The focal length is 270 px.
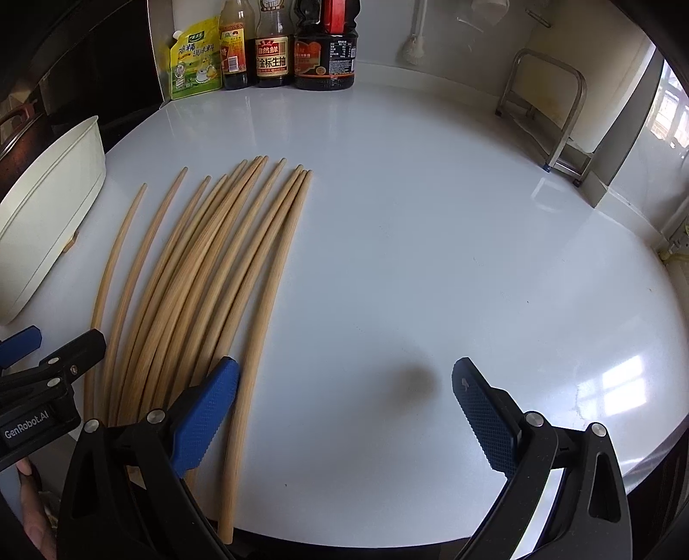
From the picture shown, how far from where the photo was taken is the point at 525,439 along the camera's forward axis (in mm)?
57

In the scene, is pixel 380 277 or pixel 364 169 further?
pixel 364 169

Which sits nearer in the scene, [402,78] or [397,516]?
[397,516]

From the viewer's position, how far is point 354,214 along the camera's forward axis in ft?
0.56

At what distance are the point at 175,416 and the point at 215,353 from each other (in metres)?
0.05

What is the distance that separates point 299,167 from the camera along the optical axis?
191mm

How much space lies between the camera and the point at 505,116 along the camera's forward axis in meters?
0.35

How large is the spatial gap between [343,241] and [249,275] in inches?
2.36

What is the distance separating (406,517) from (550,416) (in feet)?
0.33

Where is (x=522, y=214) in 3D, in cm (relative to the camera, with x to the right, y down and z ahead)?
(16.1, -7.3, 19.5)

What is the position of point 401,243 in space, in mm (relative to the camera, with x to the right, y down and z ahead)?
(34, -32, 162)

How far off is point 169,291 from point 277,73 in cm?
41.1

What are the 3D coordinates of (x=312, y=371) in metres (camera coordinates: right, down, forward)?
(-0.015, 0.036, 0.118)

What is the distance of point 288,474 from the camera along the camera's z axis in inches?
3.65

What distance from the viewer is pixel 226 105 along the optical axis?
0.29m

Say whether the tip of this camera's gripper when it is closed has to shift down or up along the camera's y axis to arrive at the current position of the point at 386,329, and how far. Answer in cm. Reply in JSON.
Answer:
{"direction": "up", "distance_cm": 1.9}

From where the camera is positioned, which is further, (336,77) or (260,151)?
(336,77)

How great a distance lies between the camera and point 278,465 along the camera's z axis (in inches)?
3.72

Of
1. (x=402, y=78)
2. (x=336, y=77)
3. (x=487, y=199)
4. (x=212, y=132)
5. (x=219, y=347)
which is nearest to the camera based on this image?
(x=219, y=347)

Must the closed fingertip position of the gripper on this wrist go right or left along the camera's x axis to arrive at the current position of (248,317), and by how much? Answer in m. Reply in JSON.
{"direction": "left", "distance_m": 0.051}

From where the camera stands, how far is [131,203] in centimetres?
17.4

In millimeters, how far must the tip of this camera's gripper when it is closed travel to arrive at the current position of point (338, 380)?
14

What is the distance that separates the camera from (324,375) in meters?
0.12

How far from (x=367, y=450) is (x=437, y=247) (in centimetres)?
12.6

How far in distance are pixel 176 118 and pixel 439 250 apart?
42.3 centimetres

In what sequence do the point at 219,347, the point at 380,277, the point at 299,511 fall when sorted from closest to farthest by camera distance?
the point at 299,511
the point at 219,347
the point at 380,277

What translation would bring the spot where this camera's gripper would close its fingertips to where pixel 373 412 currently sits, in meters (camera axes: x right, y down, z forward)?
(0.011, 0.016, -0.019)
